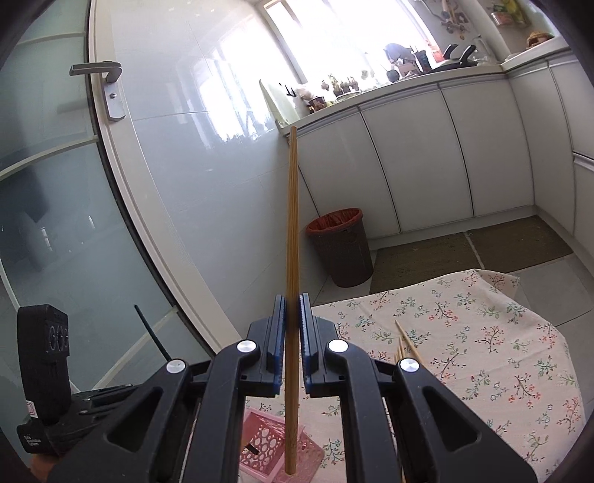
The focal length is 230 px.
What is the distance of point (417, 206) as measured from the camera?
0.97 meters

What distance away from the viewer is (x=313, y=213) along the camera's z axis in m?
1.18

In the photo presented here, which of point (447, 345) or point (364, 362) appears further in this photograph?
point (447, 345)

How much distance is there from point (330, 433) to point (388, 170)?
3.337 feet

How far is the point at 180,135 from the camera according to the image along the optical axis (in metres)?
0.57

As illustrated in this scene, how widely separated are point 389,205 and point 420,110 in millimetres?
487

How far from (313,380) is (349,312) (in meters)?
0.42

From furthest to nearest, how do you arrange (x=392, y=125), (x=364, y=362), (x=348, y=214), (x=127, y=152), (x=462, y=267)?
1. (x=348, y=214)
2. (x=392, y=125)
3. (x=462, y=267)
4. (x=127, y=152)
5. (x=364, y=362)

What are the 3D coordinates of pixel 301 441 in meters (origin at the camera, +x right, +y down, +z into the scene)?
(0.009, 0.204, 0.175)

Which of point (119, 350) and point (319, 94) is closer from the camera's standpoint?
point (119, 350)

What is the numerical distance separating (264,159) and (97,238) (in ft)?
2.45

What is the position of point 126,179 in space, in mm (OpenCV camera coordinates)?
(-301, -121, 321)

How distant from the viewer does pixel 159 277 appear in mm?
366

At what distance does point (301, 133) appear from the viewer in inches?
41.00

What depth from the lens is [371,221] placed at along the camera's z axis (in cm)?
111.1

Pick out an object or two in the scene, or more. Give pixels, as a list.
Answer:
- tan wooden chopstick [292,279]
- pink perforated plastic basket [267,446]

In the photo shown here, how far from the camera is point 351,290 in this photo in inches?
39.00

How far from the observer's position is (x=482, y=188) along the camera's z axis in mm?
769
